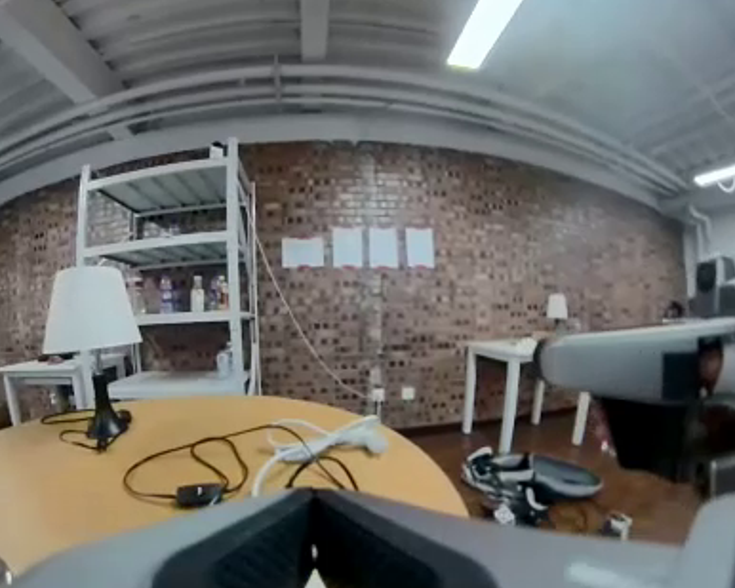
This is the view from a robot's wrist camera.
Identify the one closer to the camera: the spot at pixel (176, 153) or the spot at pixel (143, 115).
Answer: The spot at pixel (143, 115)
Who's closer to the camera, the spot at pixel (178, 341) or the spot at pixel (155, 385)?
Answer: The spot at pixel (155, 385)
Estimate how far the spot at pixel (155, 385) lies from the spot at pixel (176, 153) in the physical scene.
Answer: Approximately 1.69 m
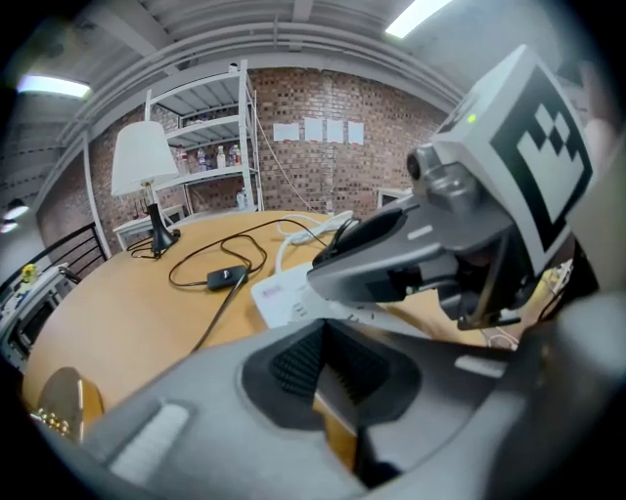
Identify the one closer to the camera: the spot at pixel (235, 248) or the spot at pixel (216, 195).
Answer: The spot at pixel (235, 248)
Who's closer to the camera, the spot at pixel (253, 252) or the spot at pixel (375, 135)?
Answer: The spot at pixel (253, 252)
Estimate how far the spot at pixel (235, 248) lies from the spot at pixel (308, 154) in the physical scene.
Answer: Approximately 1.60 m
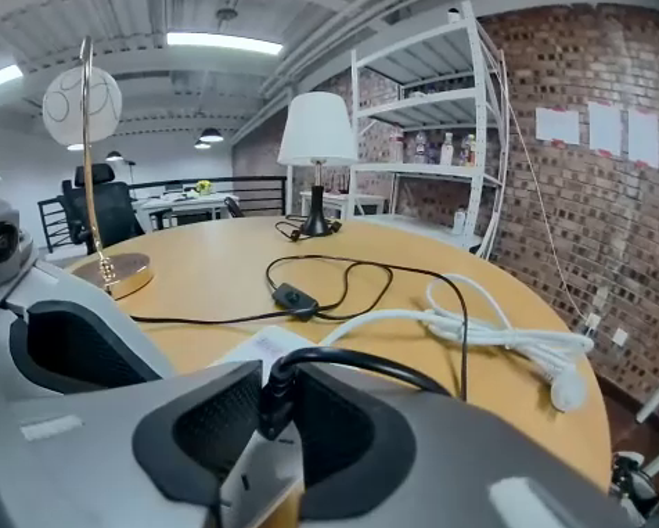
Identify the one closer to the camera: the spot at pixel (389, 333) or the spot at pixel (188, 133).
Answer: The spot at pixel (389, 333)
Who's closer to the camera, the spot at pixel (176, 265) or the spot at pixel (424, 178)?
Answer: The spot at pixel (176, 265)
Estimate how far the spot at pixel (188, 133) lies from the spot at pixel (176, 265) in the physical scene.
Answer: Approximately 5.84 m
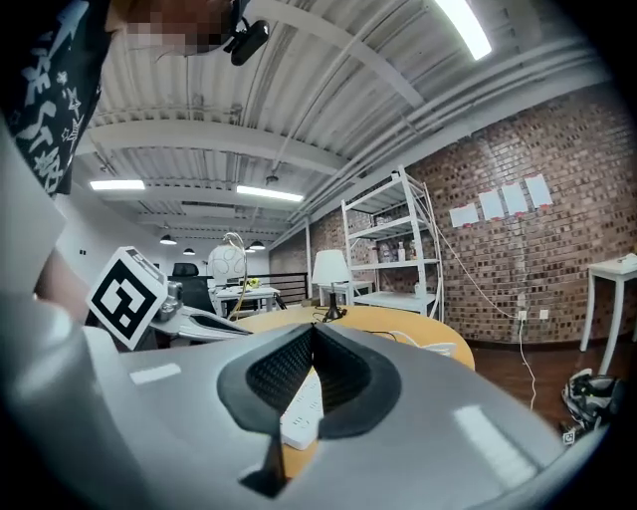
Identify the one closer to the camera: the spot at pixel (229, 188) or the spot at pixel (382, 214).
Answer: The spot at pixel (382, 214)
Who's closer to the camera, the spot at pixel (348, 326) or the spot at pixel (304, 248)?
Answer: The spot at pixel (348, 326)
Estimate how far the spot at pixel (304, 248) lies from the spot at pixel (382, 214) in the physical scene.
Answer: Approximately 2.60 m
